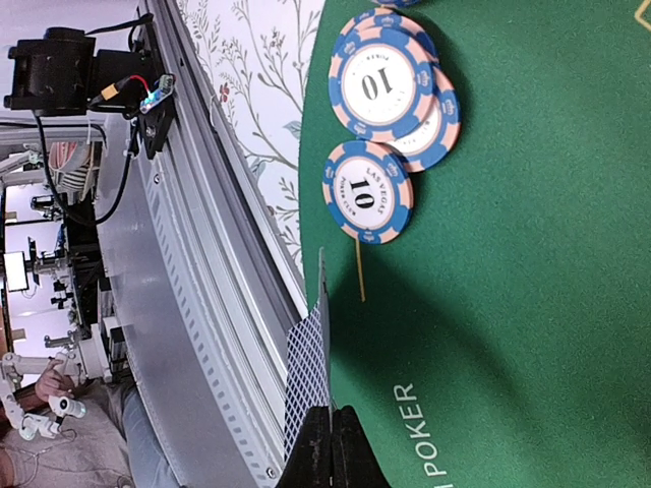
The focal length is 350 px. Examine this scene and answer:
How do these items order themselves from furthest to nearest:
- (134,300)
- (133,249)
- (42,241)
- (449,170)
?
1. (42,241)
2. (134,300)
3. (133,249)
4. (449,170)

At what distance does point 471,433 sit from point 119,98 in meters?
0.39

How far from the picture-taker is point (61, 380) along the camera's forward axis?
0.59 meters

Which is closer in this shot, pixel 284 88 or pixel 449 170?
pixel 449 170

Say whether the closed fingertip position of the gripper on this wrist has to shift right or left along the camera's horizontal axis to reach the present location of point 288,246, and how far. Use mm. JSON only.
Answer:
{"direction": "left", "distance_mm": 21}

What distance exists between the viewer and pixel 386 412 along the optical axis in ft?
0.45

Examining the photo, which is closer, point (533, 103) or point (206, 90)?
point (533, 103)

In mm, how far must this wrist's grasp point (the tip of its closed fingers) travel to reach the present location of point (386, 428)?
60

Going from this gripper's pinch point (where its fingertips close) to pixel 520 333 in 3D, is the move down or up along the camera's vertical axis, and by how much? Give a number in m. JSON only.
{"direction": "up", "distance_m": 0.023}

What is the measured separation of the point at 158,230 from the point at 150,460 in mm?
567

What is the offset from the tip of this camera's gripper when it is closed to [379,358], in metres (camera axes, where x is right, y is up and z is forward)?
(0.020, 0.004, 0.045)

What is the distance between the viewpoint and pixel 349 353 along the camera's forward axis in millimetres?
150

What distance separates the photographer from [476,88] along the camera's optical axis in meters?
0.10

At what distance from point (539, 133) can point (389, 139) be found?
0.05m

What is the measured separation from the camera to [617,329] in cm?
7.3

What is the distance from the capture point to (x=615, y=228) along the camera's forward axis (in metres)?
0.07

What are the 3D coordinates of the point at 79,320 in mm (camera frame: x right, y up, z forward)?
(-2253, -715, 2546)

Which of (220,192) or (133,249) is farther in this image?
(133,249)

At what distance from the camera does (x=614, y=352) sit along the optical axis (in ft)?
0.24

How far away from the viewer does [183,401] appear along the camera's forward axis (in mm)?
346

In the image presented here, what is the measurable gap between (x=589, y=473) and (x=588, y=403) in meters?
0.03

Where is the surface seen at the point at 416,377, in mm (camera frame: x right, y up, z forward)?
(35, -53, 126)

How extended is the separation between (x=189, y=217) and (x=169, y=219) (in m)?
0.05

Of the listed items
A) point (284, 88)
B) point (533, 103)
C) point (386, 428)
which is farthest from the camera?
point (284, 88)

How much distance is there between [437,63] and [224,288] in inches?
7.60

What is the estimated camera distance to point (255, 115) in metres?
0.19

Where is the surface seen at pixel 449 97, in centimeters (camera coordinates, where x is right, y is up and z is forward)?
(3.8, 4.5, 9.7)
